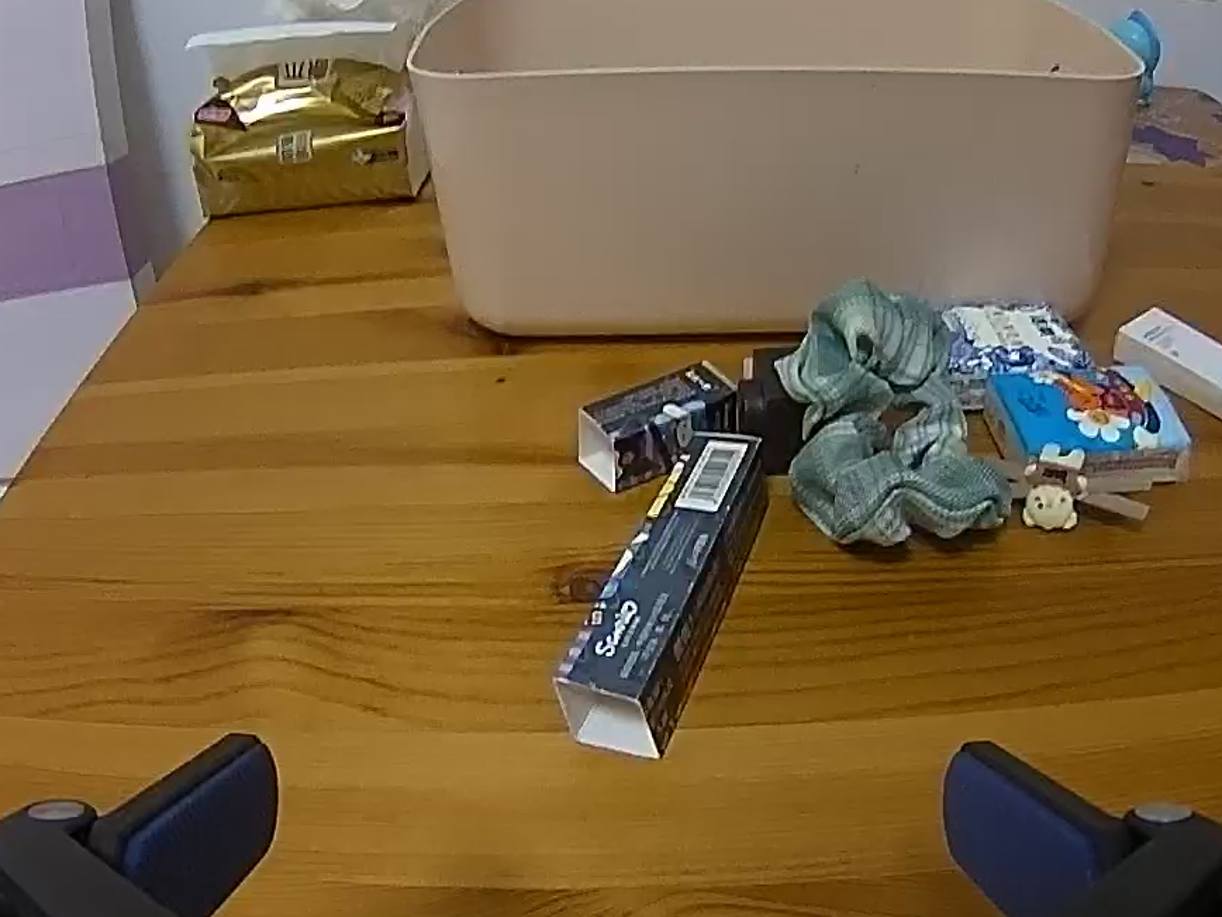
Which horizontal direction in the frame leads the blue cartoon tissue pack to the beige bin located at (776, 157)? Left
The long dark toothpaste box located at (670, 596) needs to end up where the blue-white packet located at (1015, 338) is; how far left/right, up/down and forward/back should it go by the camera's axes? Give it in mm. Right: 137 millimetres; up: 86 millimetres; forward: 98 millimetres
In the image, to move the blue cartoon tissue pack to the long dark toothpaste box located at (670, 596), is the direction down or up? Down
